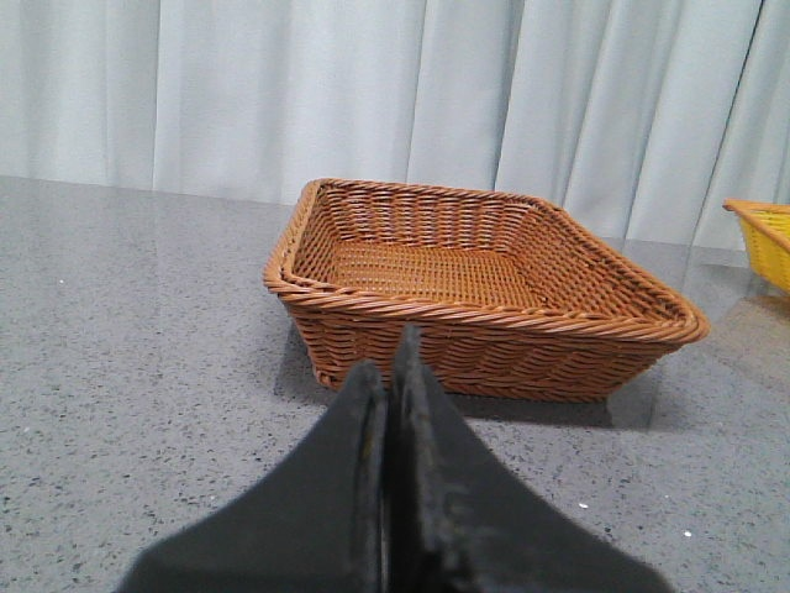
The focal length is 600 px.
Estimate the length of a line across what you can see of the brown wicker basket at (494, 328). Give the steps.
Actual size ≈ 24.4 cm
Opposite edges: (263, 279), (694, 304)
Apparent size = sqrt((694 - 263)^2 + (304 - 279)^2) = 432 px
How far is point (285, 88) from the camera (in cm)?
73.8
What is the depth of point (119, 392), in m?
0.32
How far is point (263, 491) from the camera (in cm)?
6.9
